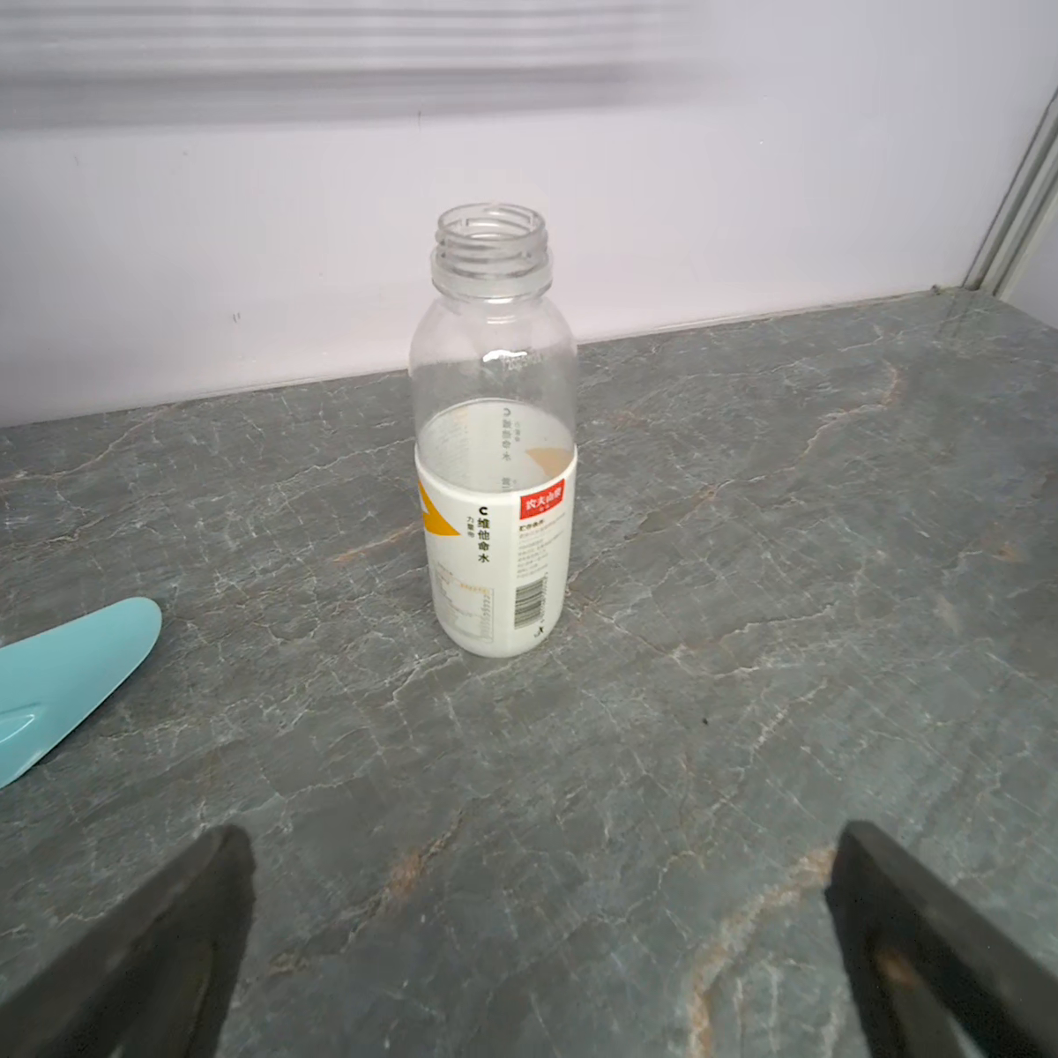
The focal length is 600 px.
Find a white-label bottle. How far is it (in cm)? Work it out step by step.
Location: (495, 514)
Endpoints: (486, 203), (505, 657)
Apparent size = √((505 − 486)² + (657 − 203)²) = 454 px
Real size ≈ 18.0 cm
Depth = focal length × real size / apparent size = 600 × 18.0 / 454 = 23.8 cm
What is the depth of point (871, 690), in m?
0.291
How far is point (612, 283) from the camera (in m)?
0.552
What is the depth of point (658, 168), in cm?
50.4
